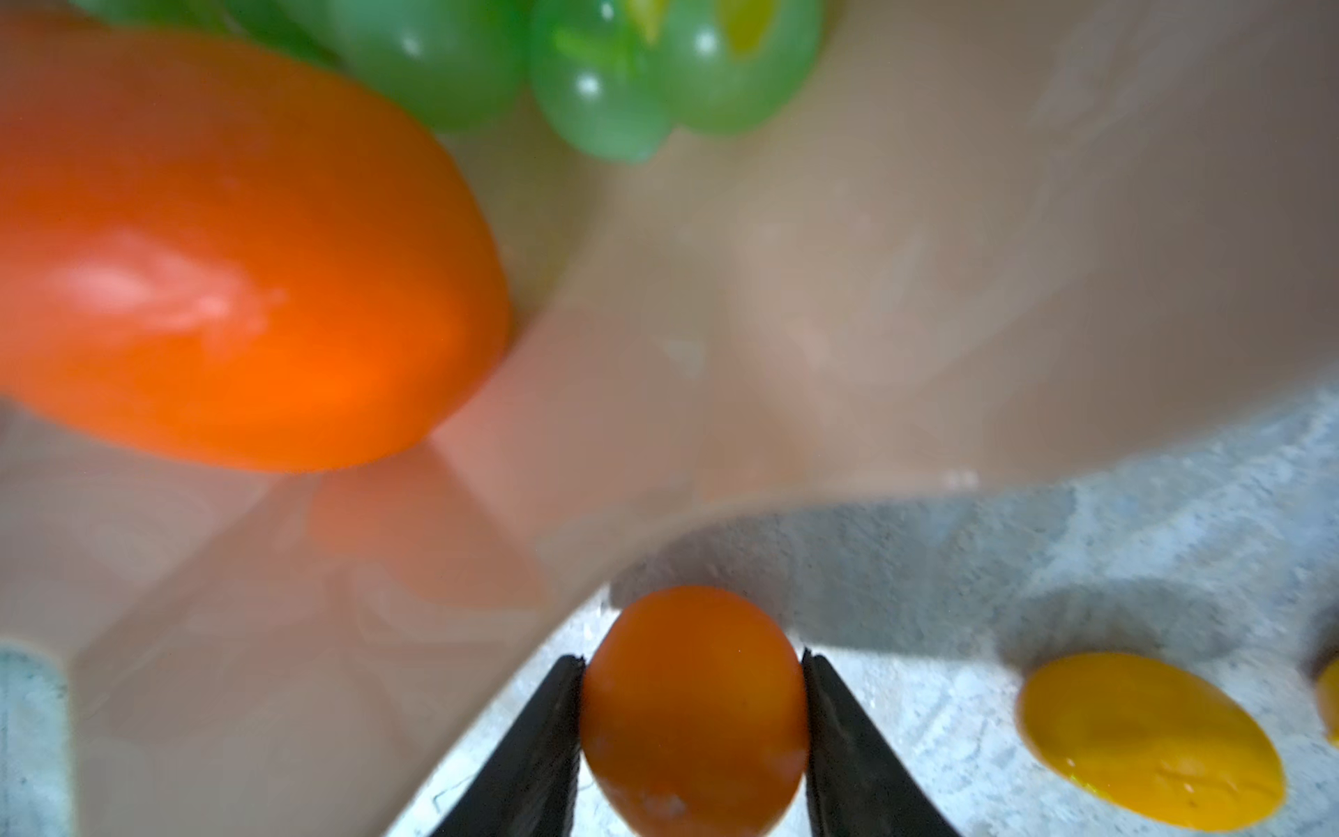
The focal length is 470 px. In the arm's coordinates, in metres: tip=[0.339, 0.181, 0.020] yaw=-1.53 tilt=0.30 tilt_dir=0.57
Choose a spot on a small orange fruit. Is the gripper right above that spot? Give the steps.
Small orange fruit: pixel (692, 724)
Spot straight below the gripper: (683, 681)
Error right in the picture: about 0.004 m
Error up in the picture: about 0.010 m (measured parallel to the ground, though from here the point appears below the landing spot)
Picture right, in the arm's axes = (cos(yaw), sin(yaw)) = (cos(-1.53), sin(-1.53)) = (0.041, -0.999)
Picture up, in the arm's axes = (-sin(yaw), cos(yaw)) = (0.999, 0.041)
Move = error right * picture right + error up * picture up = 0.004 * (0.041, -0.999) + 0.010 * (0.999, 0.041) = (0.010, -0.004) m
Target = tip + move = (0.339, 0.181) + (0.010, -0.004) = (0.349, 0.177) m
Distance to move = sqrt(0.010^2 + (-0.004)^2) = 0.011 m
Lined up (within 0.02 m)? 0.011 < 0.02, so yes
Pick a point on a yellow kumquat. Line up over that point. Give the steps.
Yellow kumquat: pixel (1151, 740)
Spot straight below the gripper: (683, 681)
Error right in the picture: about 0.079 m
Error up in the picture: about 0.003 m
Picture right, in the arm's axes = (cos(yaw), sin(yaw)) = (cos(-1.53), sin(-1.53)) = (0.041, -0.999)
Picture up, in the arm's axes = (-sin(yaw), cos(yaw)) = (0.999, 0.041)
Move = error right * picture right + error up * picture up = 0.079 * (0.041, -0.999) + 0.003 * (0.999, 0.041) = (0.006, -0.079) m
Target = tip + move = (0.339, 0.181) + (0.006, -0.079) = (0.345, 0.102) m
Distance to move = sqrt(0.006^2 + (-0.079)^2) = 0.079 m
Already lined up (within 0.02 m)? 0.079 >= 0.02, so no
